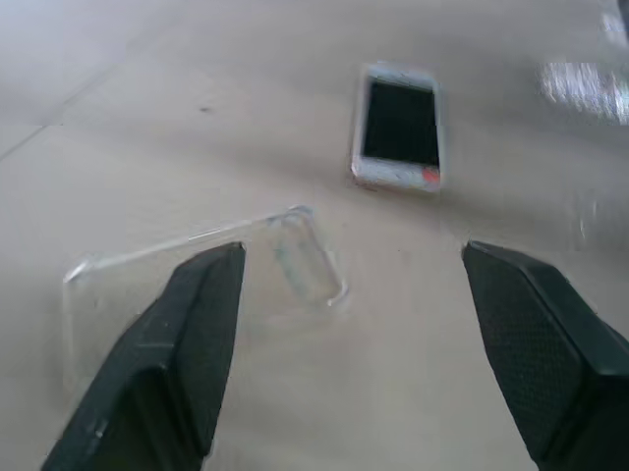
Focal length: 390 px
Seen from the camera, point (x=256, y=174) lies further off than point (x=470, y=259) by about 11.8 cm.
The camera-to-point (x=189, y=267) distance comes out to 8.0 cm.
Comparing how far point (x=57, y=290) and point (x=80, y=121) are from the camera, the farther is point (x=80, y=121).
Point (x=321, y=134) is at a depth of 24.7 cm.
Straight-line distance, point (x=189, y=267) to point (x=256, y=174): 14.0 cm.
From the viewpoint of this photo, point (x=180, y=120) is 23.1 cm away.
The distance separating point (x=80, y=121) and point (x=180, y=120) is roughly 5.7 cm.
